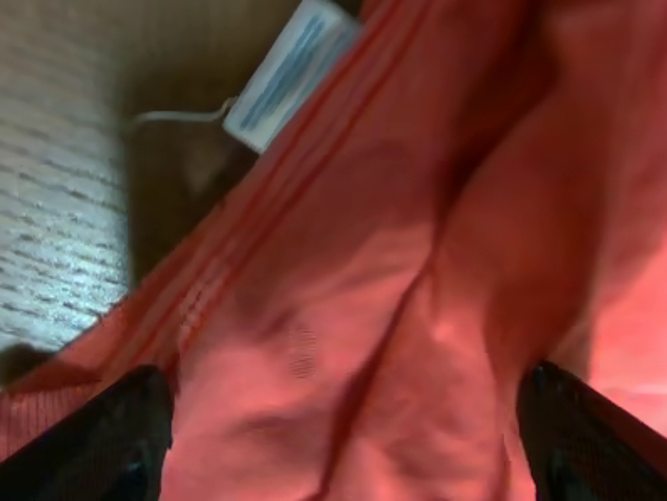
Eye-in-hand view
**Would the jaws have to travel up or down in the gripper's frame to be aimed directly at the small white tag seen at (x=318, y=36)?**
up

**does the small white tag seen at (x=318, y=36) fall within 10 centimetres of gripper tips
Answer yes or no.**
yes

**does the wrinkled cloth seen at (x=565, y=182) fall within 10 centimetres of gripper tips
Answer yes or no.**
yes

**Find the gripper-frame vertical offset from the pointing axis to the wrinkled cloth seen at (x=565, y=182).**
up: 2.6 centimetres

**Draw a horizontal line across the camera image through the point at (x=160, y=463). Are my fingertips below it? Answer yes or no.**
no

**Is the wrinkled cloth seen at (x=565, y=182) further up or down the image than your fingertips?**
up

